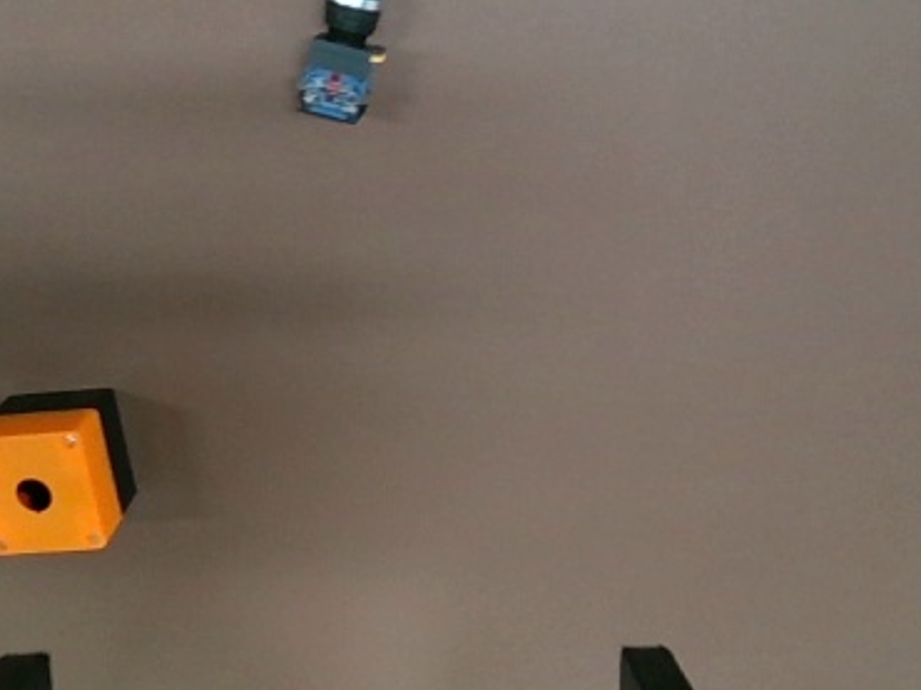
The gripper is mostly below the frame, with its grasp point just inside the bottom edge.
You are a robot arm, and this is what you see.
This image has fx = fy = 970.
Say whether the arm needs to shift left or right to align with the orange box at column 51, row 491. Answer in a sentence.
Aligning the TCP with the orange box at column 51, row 491 requires a shift to the left.

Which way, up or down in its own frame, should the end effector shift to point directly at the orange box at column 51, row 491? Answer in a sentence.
In gripper coordinates, pointing straight at the orange box at column 51, row 491 requires the gripper to move down.

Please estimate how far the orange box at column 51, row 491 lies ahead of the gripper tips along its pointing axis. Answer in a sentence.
The approach depth from the fingertips to the orange box at column 51, row 491 is about 0.396 m.

